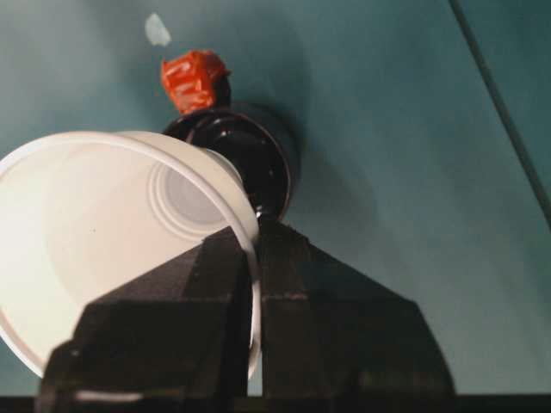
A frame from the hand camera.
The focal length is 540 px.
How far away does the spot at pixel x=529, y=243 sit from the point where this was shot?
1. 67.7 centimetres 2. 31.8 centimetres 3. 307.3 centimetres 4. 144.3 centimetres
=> 2
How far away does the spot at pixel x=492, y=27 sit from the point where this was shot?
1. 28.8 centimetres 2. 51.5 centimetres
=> 1
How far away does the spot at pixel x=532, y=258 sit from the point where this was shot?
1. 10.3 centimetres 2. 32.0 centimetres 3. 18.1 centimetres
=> 2
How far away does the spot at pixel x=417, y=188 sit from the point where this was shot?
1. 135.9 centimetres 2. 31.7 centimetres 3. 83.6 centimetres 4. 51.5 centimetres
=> 2
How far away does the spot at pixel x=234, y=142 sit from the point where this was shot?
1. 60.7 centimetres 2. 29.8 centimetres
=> 2
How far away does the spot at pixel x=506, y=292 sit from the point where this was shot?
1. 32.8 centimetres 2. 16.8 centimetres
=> 1
